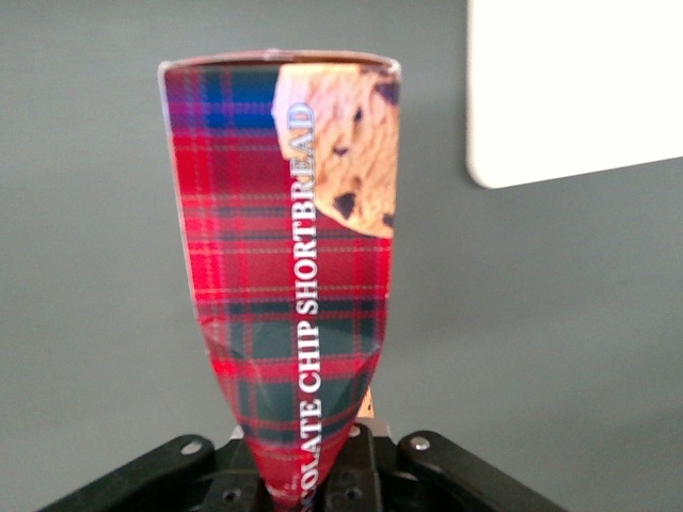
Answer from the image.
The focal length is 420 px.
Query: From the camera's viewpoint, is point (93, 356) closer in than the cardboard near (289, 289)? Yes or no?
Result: no
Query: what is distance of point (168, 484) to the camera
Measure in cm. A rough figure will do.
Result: around 10 centimetres
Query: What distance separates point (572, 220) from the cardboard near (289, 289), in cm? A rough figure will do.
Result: around 45 centimetres
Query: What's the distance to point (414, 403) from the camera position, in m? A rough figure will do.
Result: around 0.48 metres
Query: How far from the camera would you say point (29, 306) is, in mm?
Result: around 375 millimetres
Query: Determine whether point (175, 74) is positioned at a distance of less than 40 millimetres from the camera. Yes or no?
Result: no
